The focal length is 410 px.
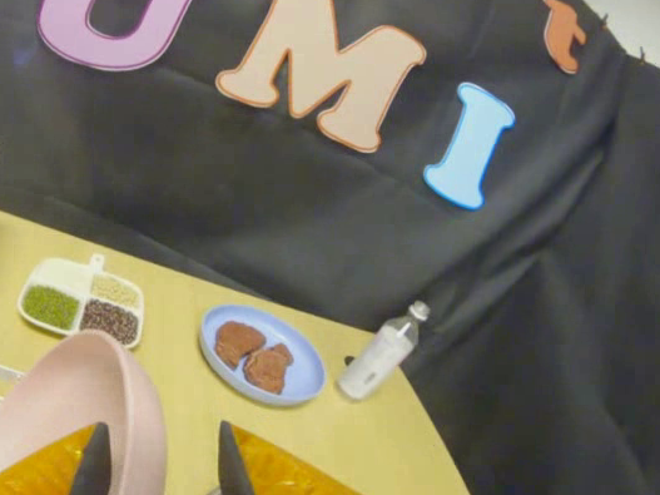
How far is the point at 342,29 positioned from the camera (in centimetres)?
68.5

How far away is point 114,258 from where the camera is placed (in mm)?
606

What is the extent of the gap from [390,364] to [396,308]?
0.386 meters

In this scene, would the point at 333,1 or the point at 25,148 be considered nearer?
the point at 25,148

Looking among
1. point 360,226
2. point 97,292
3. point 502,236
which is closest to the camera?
point 97,292

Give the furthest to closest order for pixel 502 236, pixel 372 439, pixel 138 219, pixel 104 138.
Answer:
1. pixel 502 236
2. pixel 138 219
3. pixel 104 138
4. pixel 372 439

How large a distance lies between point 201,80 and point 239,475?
710 mm

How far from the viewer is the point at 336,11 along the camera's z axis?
0.667 metres

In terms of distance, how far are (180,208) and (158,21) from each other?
41.0 centimetres

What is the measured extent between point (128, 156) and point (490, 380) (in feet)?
3.529

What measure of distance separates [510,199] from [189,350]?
0.834 metres

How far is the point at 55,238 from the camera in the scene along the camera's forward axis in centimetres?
55.6

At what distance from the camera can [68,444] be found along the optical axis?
0.099 m

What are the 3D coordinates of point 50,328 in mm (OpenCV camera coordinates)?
(-314, 109, 382)

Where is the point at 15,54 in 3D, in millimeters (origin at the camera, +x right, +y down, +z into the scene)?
(-508, -422, 494)

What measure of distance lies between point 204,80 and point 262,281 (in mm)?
474

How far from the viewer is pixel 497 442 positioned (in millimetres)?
914

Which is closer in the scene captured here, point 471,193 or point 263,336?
point 263,336

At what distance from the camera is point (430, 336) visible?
3.445 feet

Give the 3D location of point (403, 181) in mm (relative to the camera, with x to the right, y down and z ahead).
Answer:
(162, -156, 851)

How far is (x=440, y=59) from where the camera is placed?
77.0cm

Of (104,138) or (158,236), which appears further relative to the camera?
(158,236)

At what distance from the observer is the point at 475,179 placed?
905 mm
